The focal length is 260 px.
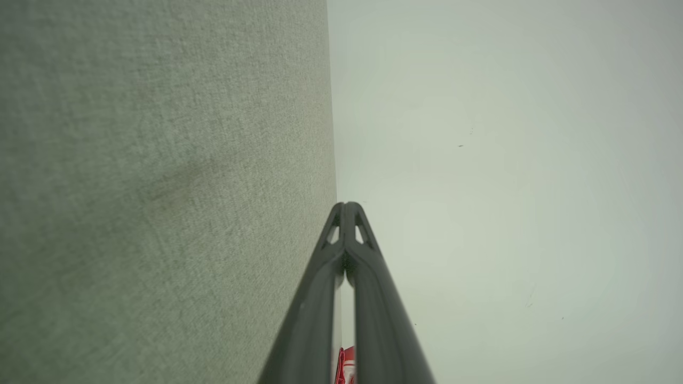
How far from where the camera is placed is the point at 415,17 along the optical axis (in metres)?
0.40

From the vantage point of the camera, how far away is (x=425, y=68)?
416 mm

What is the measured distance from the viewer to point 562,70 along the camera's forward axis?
41.4 cm

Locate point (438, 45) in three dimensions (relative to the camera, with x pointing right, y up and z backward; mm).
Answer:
(157, 215, -401)

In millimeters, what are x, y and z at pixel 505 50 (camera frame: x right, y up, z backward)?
(269, 214, -407)

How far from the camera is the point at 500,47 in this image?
40.6cm

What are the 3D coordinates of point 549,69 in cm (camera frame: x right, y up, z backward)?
(35.0, 18.9, -41.4)

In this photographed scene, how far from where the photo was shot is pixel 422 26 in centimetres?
39.6

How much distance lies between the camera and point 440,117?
452 millimetres

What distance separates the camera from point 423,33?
15.69 inches

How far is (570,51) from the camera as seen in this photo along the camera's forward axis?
404 millimetres

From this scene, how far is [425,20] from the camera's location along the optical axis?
39.2 centimetres
